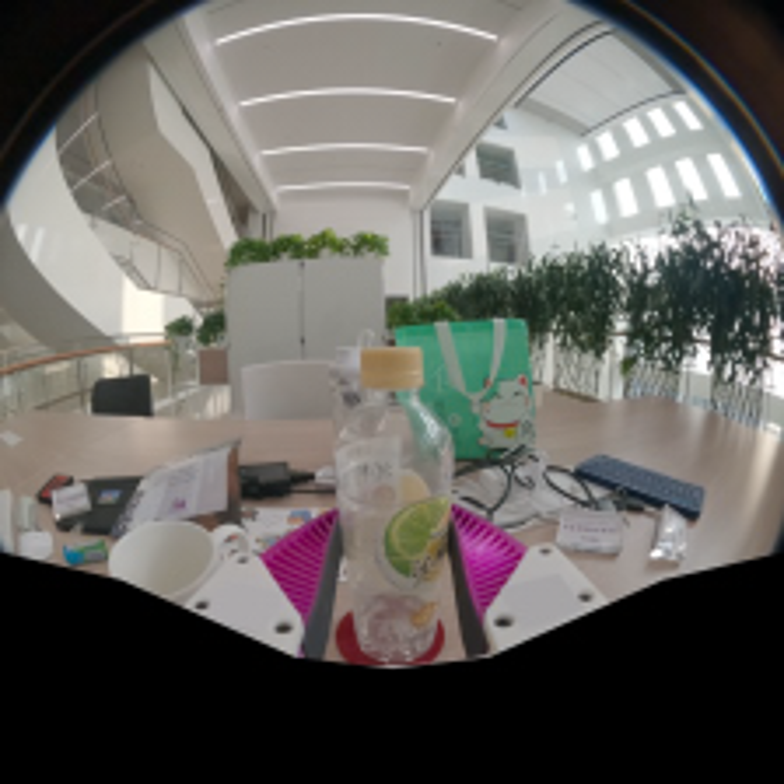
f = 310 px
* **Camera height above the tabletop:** 9 inches
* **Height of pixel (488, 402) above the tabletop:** 4 inches
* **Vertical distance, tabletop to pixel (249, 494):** 0 inches
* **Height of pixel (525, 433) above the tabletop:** 2 inches
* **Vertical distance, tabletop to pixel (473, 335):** 9 inches
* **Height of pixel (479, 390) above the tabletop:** 5 inches
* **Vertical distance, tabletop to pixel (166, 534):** 4 inches
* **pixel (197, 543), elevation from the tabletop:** 4 inches
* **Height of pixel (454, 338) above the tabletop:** 9 inches
